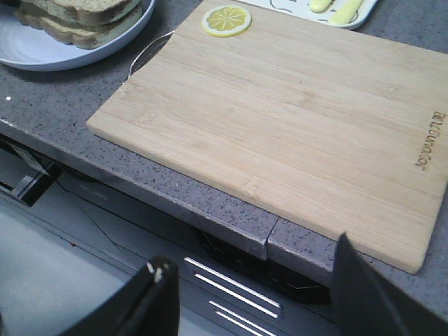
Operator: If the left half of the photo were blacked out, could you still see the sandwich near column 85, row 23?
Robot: No
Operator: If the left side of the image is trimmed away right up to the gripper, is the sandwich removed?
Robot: Yes
